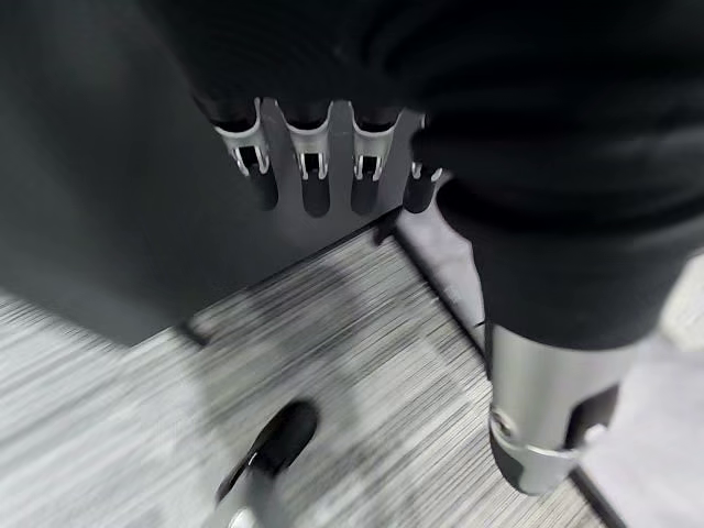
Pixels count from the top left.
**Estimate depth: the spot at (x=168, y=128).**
0.154 m.

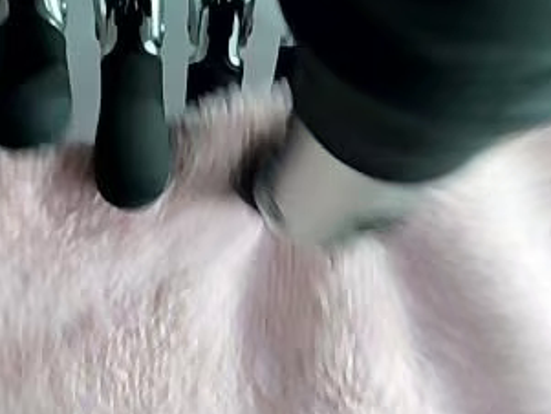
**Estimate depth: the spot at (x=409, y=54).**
0.071 m.

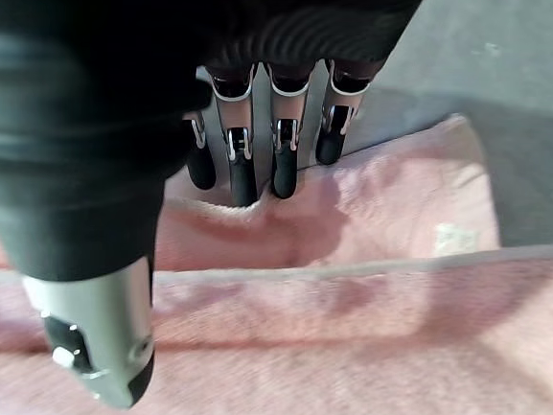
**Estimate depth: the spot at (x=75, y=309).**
0.062 m.

